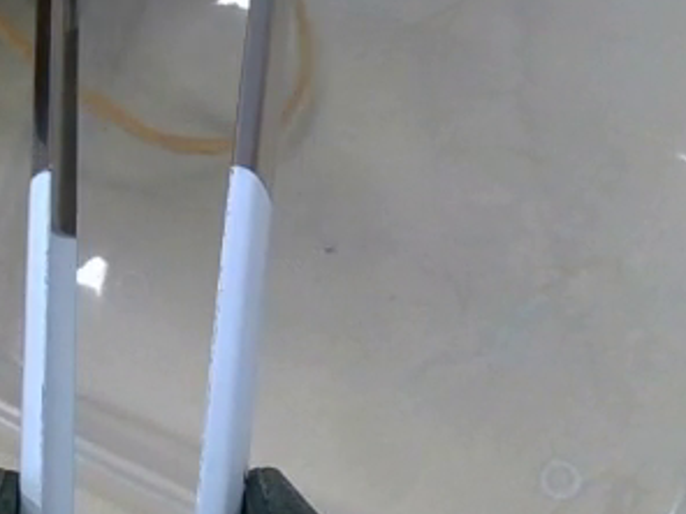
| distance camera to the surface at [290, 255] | 318 mm |
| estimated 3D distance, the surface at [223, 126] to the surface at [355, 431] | 104 mm |
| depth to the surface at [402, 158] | 321 mm |
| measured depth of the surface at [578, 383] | 313 mm |
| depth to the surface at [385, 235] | 319 mm |
